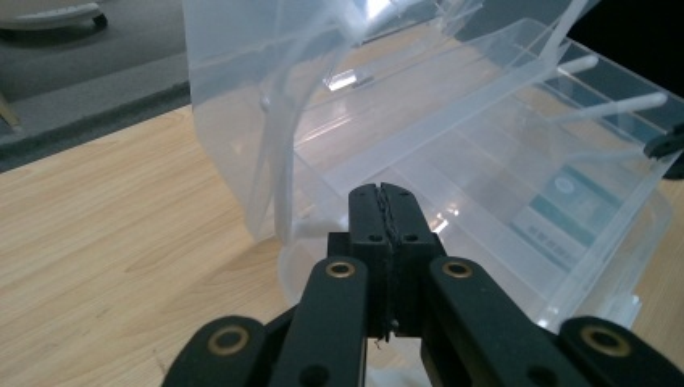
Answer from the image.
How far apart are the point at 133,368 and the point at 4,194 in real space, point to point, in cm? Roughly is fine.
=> 24 cm.
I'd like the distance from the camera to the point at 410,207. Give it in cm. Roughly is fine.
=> 10 cm.
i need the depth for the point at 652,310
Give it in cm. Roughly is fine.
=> 35 cm.
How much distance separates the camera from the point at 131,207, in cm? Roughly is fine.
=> 36 cm.
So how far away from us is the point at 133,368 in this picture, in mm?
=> 273 mm.
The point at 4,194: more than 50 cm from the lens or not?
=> No.
